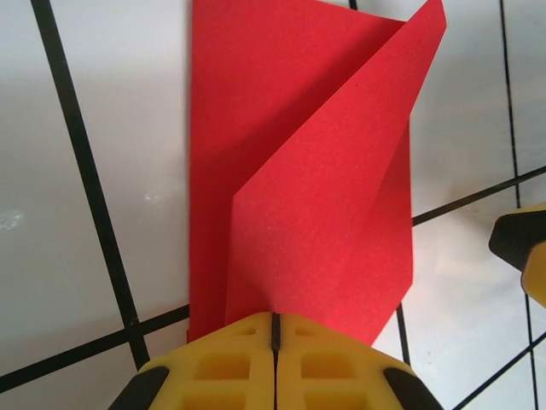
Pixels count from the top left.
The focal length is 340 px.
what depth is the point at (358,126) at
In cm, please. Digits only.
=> 10.6
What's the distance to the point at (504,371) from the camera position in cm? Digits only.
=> 18.6
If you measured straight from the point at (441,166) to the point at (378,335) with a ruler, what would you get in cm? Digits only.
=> 8.0
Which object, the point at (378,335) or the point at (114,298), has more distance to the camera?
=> point at (378,335)
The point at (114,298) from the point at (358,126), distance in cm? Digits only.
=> 8.7
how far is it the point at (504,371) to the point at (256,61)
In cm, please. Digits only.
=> 20.8
